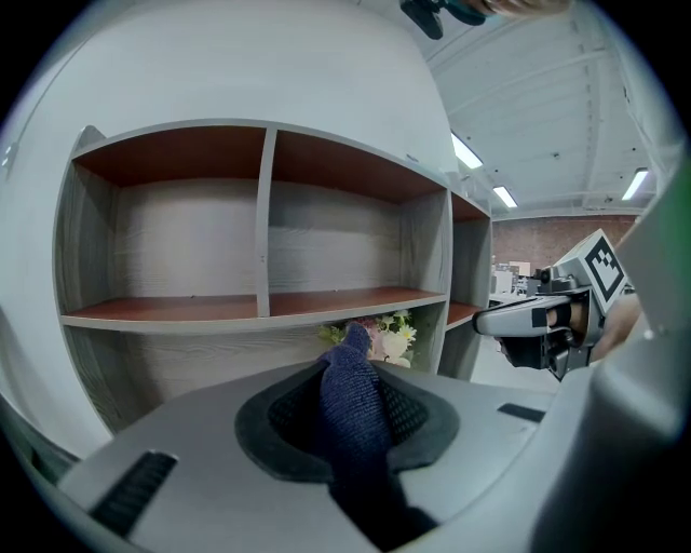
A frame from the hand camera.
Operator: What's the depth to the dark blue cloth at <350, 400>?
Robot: 2.5 inches
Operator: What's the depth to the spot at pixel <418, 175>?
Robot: 9.1 inches
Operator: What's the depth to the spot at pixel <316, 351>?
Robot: 12.0 inches
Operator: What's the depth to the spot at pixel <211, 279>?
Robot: 8.9 inches
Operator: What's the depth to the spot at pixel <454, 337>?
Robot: 19.2 inches
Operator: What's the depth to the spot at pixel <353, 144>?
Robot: 6.8 inches
